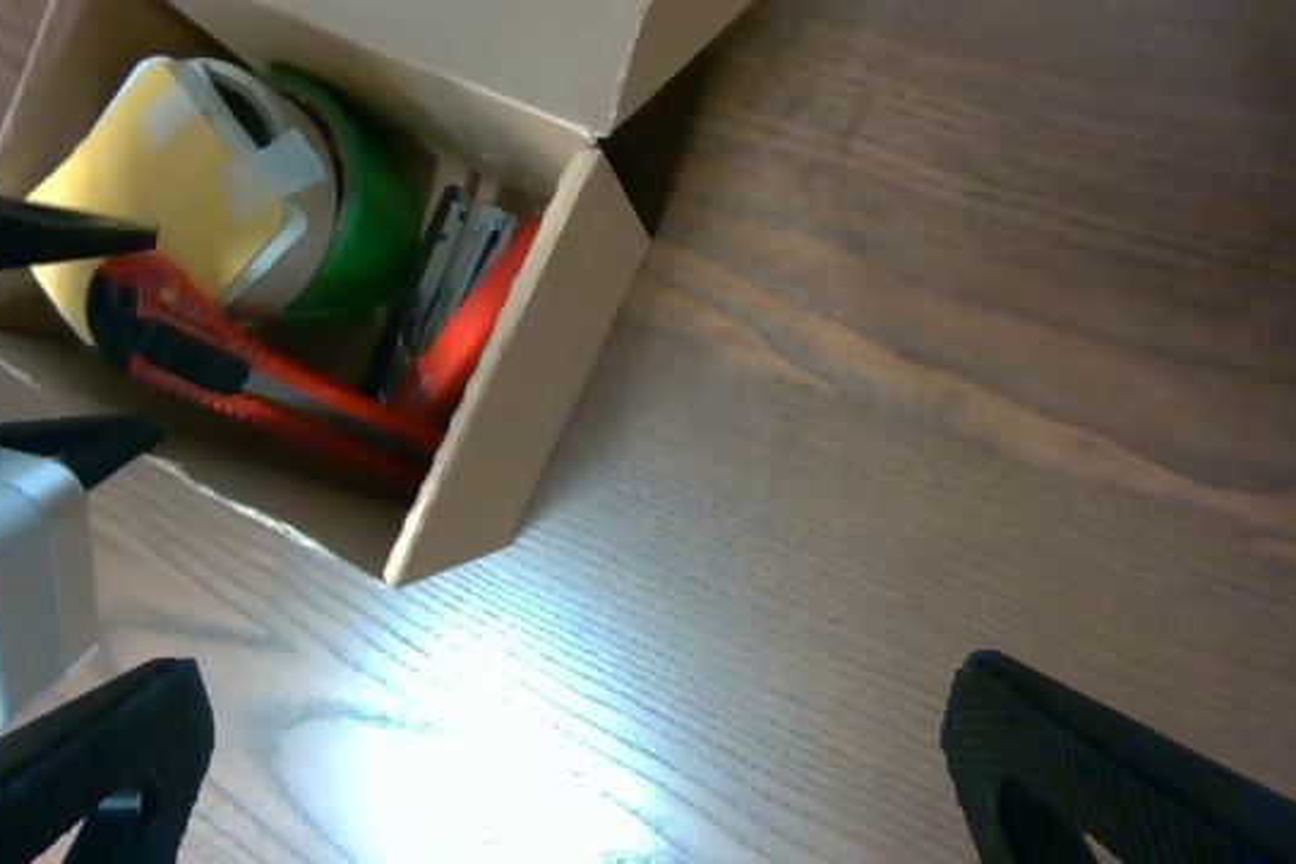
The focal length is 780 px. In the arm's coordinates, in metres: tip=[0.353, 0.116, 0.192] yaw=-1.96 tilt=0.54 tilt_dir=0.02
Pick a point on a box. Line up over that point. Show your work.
Box: pixel (512, 80)
Going straight down, the gripper lands at: (700, 555)
Error right in the image ≈ -0.040 m
Error up in the image ≈ 0.135 m
Image right, in the arm's axes = (cos(yaw), sin(yaw)) = (cos(-1.96), sin(-1.96)) = (-0.379, -0.925)
Image up, in the arm's axes = (-sin(yaw), cos(yaw)) = (0.925, -0.379)
Move = error right × image right + error up × image up = -0.040 × (-0.379, -0.925) + 0.135 × (0.925, -0.379) = (0.140, -0.014) m
Target = tip + move = (0.353, 0.116) + (0.140, -0.014) = (0.493, 0.102) m
Distance to move = √(0.140² + (-0.014)²) = 0.141 m
Lined up before moving (within 0.02 m)? 0.141 ≥ 0.02, so no
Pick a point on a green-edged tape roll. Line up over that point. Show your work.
Green-edged tape roll: pixel (368, 262)
Going straight down, the gripper lands at: (700, 555)
Error right in the image ≈ -0.119 m
Error up in the image ≈ 0.109 m
Image right, in the arm's axes = (cos(yaw), sin(yaw)) = (cos(-1.96), sin(-1.96)) = (-0.379, -0.925)
Image up, in the arm's axes = (-sin(yaw), cos(yaw)) = (0.925, -0.379)
Move = error right × image right + error up × image up = -0.119 × (-0.379, -0.925) + 0.109 × (0.925, -0.379) = (0.146, 0.069) m
Target = tip + move = (0.353, 0.116) + (0.146, 0.069) = (0.499, 0.185) m
Distance to move = √(0.146² + 0.069²) = 0.161 m
Lined up before moving (within 0.02 m)? 0.161 ≥ 0.02, so no
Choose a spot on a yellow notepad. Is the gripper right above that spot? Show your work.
Yellow notepad: pixel (150, 171)
Going straight down, the gripper lands at: (700, 555)
Error right in the image ≈ -0.154 m
Error up in the image ≈ 0.120 m
Image right, in the arm's axes = (cos(yaw), sin(yaw)) = (cos(-1.96), sin(-1.96)) = (-0.379, -0.925)
Image up, in the arm's axes = (-sin(yaw), cos(yaw)) = (0.925, -0.379)
Move = error right × image right + error up × image up = -0.154 × (-0.379, -0.925) + 0.120 × (0.925, -0.379) = (0.169, 0.097) m
Target = tip + move = (0.353, 0.116) + (0.169, 0.097) = (0.522, 0.213) m
Distance to move = √(0.169² + 0.097²) = 0.195 m
Lined up (within 0.02 m)? 0.195 ≥ 0.02, so no
